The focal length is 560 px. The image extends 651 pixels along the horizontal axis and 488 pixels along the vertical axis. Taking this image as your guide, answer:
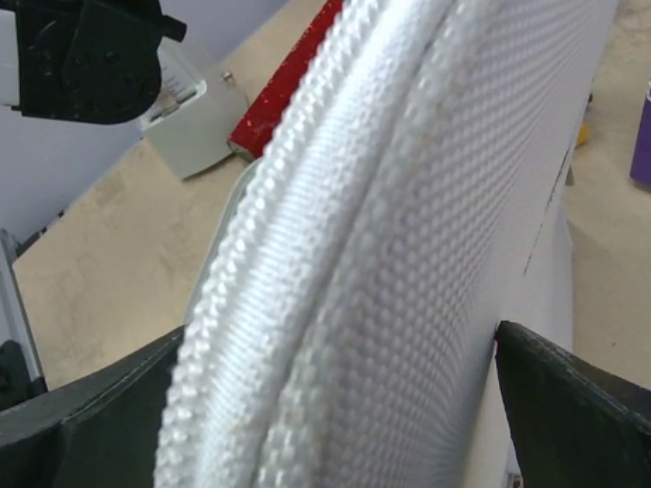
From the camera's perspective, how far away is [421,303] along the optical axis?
0.278ft

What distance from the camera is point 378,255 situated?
0.248 ft

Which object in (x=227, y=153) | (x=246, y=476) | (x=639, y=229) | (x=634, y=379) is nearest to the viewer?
(x=246, y=476)

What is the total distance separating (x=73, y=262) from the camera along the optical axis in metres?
0.611

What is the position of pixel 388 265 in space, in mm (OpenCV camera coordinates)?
(9, 3, 77)

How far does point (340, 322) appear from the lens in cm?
7.3

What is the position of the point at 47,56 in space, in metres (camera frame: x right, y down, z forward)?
(-0.126, -0.085, 0.258)

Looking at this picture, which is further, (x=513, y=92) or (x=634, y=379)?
(x=634, y=379)

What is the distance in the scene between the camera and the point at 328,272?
2.86 inches

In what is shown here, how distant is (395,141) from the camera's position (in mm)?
75

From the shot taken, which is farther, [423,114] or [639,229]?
[639,229]

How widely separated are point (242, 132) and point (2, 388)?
32.7 centimetres

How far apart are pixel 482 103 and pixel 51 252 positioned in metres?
0.652

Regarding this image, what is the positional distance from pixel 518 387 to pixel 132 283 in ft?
1.573

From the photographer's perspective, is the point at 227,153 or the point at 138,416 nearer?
the point at 138,416

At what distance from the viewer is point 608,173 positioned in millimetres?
363

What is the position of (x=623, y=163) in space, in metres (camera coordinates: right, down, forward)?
(0.200, -0.054, 0.362)

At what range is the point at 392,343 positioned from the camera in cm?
8.1

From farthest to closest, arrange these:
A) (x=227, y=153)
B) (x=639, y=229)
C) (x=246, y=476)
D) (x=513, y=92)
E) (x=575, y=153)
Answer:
(x=227, y=153)
(x=575, y=153)
(x=639, y=229)
(x=513, y=92)
(x=246, y=476)

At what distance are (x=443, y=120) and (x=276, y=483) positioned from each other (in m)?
0.055

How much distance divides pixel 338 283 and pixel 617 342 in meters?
0.291

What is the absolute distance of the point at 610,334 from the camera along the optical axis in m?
0.311
